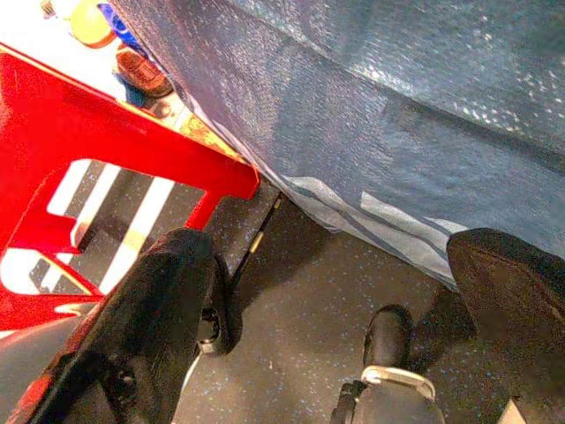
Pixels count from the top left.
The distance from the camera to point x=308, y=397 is 24.6 in.
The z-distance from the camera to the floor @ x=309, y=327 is 24.9 in.
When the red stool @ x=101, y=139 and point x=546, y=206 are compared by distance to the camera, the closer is point x=546, y=206.
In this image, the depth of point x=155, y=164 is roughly 17.5 in.
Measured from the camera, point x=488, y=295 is 3.3 in away.
